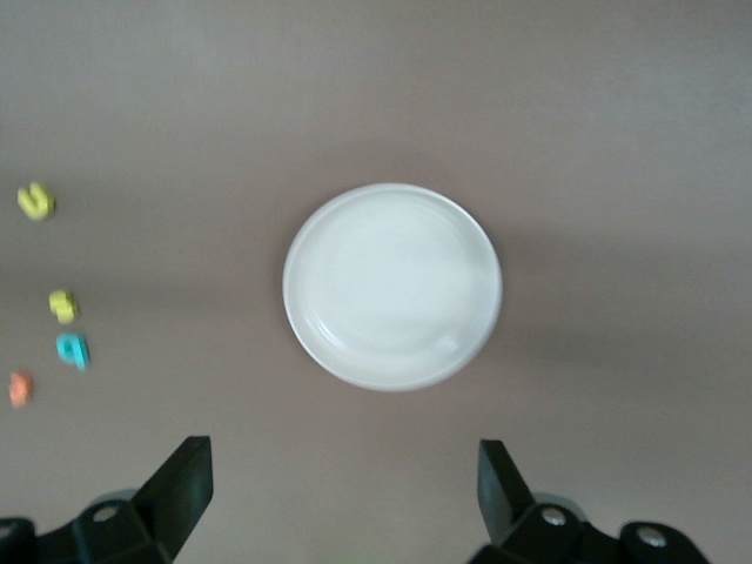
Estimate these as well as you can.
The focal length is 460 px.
<question>Is the closest approach of the TCP's axis to the beige plate near <393, 286> within 20 mm?
A. No B. Yes</question>
<answer>A</answer>
<question>Could you estimate how far the beige plate near <393, 286> is from the camera?
A. 1542 mm B. 437 mm C. 821 mm D. 233 mm</question>
<answer>B</answer>
